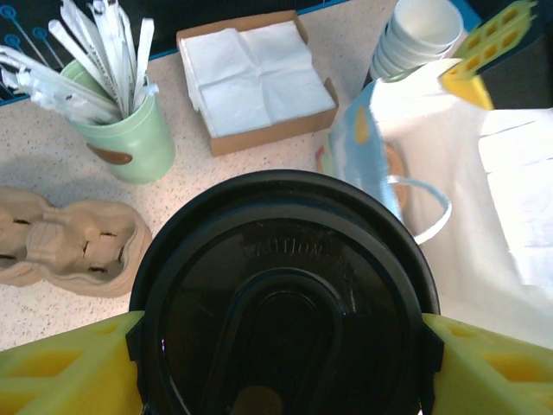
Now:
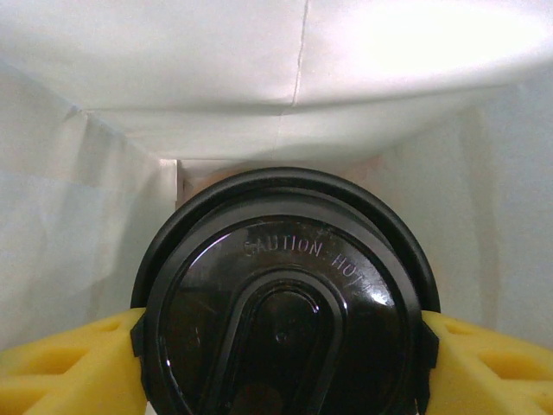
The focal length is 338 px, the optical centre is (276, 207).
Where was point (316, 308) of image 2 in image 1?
moved
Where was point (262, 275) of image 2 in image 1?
moved
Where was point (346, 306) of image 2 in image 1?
moved
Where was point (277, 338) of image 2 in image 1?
moved
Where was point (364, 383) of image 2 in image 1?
moved
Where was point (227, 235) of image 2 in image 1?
moved
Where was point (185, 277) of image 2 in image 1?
moved
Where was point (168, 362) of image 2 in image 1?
moved
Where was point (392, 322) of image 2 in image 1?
moved
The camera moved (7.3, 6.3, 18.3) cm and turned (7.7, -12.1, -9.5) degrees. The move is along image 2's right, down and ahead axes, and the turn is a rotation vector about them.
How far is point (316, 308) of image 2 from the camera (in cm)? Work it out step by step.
Same point in image 1: it moved, so can't triangulate
Depth ~ 8.4 cm
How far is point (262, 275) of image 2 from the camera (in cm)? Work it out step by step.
Same point in image 1: it moved, so can't triangulate
Depth ~ 8.4 cm
